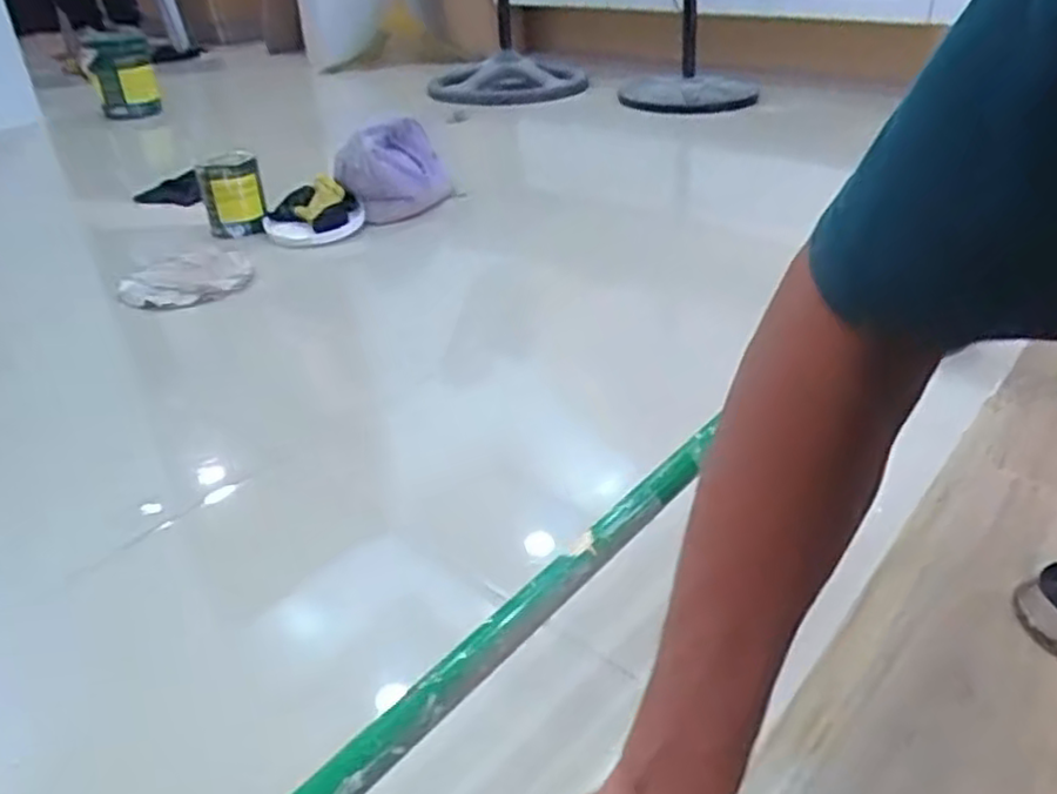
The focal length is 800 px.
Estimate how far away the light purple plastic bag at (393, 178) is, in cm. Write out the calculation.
Opposite edges: (364, 127), (414, 217)
Real size ≈ 19.6 cm
Size in pixels = √((414 - 364)² + (217 - 127)²) = 103 px
Depth = focal length · real size / size in pixels = 800 · 19.6 / 103 = 152.2 cm
